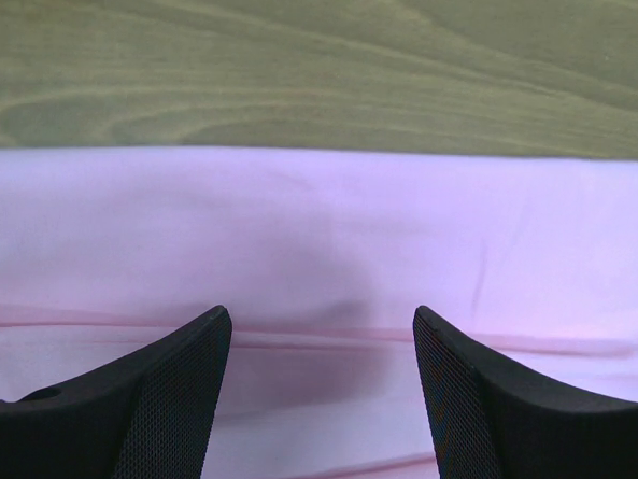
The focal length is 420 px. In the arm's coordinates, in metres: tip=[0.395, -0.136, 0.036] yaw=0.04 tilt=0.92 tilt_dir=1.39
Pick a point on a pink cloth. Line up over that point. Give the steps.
Pink cloth: at (546, 257)
Where the gripper would land: (308, 311)
Gap right in the picture ≈ 0.112 m
Gap up in the picture ≈ 0.022 m
Picture right, in the arm's axes = (cos(yaw), sin(yaw)) = (cos(0.04), sin(0.04)) = (0.999, 0.040)
Picture up, in the arm's axes = (-sin(yaw), cos(yaw)) = (-0.040, 0.999)
Move = gap right × picture right + gap up × picture up = 0.112 × (0.999, 0.040) + 0.022 × (-0.040, 0.999) = (0.111, 0.026) m
Target = tip + move = (0.395, -0.136) + (0.111, 0.026) = (0.506, -0.110) m
Length of the move = √(0.111² + 0.026²) = 0.114 m
Lined up before the move (within 0.02 m)? 0.114 ≥ 0.02, so no
